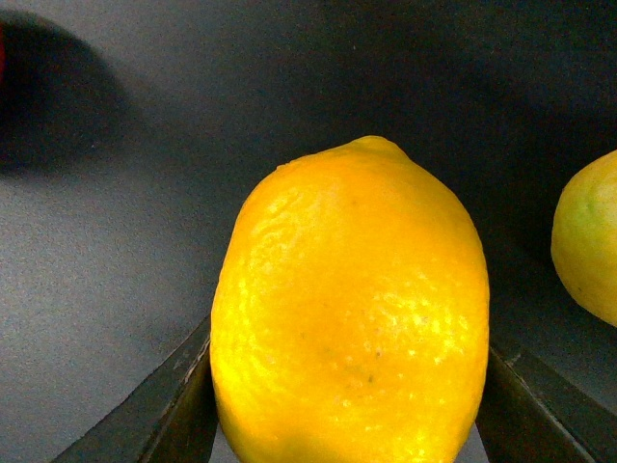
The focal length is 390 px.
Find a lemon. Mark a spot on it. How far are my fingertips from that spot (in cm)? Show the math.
Where the fingertips would meet: at (338, 322), depth ≈ 10.0 cm
Lemon: at (350, 344), depth ≈ 6.6 cm
Ahead = object depth - fingertip depth = 6.6 - 10.0 = -3.4 cm
Right of the fingertips ≈ -0.1 cm
Down from the fingertips ≈ -0.4 cm
Distance = √(ahead² + right² + down²) = √((-3.4)² + (-0.1)² + (-0.4)²) = 3.4 cm
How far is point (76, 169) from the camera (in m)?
0.138
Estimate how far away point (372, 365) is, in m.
0.065
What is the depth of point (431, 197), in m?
0.074
